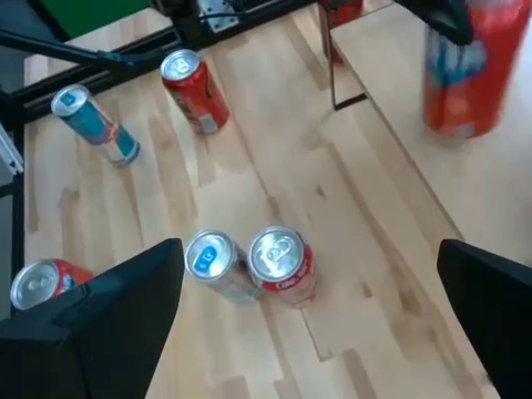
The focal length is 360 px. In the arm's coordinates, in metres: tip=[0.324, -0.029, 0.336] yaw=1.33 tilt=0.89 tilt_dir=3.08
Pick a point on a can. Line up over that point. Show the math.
Can: pixel (468, 69)
Going straight down, the gripper lands at: (364, 359)
Offset right in the picture ≈ 0.095 m
Offset up in the picture ≈ 0.156 m
Picture right, in the arm's axes = (cos(yaw), sin(yaw)) = (cos(1.33), sin(1.33)) = (0.238, 0.971)
Picture up, in the arm's axes = (-sin(yaw), cos(yaw)) = (-0.971, 0.238)
Move = offset right · picture right + offset up · picture up = 0.095 · (0.238, 0.971) + 0.156 · (-0.971, 0.238) = (-0.129, 0.129) m
New position = tip + move = (0.324, -0.029) + (-0.129, 0.129) = (0.195, 0.100) m
Distance to move = √((-0.129)² + 0.129²) = 0.182 m
Lined up to begin with (within 0.02 m)? 0.182 ≥ 0.02, so no
